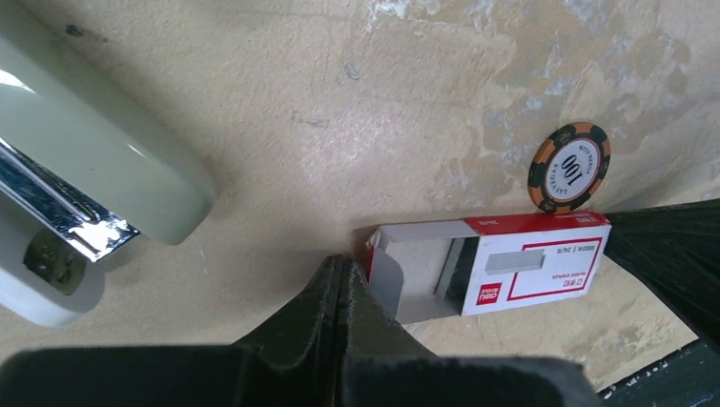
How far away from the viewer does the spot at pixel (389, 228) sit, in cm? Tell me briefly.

The z-distance from the camera to the spot at pixel (389, 228) is 14.8 cm.

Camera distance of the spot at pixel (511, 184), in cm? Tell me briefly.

The spot at pixel (511, 184) lies at roughly 16.3 cm from the camera.

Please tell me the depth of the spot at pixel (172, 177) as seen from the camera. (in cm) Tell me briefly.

In camera coordinates, the spot at pixel (172, 177) has a depth of 9.4 cm.

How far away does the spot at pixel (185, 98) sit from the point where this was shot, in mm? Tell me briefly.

Seen from the camera, the spot at pixel (185, 98) lies at a depth of 112 mm.

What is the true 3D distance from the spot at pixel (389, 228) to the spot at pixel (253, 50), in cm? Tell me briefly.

Going straight from the spot at pixel (389, 228) to the spot at pixel (253, 50) covers 7.4 cm.

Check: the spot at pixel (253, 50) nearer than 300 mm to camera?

yep

